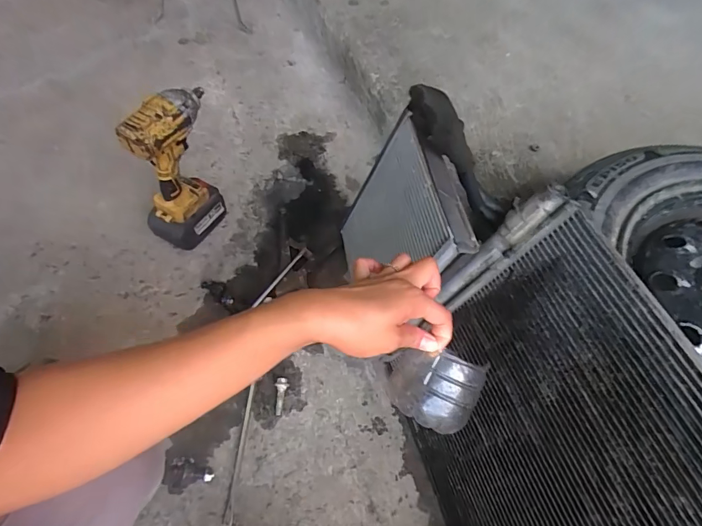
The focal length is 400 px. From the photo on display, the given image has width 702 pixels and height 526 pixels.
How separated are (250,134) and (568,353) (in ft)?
2.596

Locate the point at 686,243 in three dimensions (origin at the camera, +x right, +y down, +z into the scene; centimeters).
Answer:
(42.6, -2.4, 50.6)

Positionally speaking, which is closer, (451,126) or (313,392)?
(451,126)

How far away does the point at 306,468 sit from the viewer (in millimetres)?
575

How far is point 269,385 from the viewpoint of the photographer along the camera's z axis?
622mm

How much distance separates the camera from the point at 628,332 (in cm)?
36.4

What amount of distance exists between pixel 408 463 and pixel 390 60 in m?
0.905

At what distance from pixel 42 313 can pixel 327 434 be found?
1.635 feet

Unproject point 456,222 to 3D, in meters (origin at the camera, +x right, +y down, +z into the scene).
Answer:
(0.123, -0.047, 0.468)

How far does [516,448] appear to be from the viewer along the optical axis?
1.510 feet

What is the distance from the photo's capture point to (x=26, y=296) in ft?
2.214

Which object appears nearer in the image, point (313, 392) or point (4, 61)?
point (313, 392)

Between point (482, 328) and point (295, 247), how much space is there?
38.6 centimetres

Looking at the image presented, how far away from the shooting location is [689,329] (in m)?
0.447

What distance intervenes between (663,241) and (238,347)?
54.6 centimetres

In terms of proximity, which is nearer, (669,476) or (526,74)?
(669,476)

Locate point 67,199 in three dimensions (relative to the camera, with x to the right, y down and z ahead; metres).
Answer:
(-0.544, -0.123, 0.785)

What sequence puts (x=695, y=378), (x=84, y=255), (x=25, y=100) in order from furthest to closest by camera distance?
(x=25, y=100)
(x=84, y=255)
(x=695, y=378)

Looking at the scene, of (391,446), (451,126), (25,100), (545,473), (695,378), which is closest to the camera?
(695,378)

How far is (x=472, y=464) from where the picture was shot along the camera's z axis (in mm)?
514

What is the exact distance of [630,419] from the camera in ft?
1.189

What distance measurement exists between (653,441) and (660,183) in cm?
37.0

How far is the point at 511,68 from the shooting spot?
0.964 meters
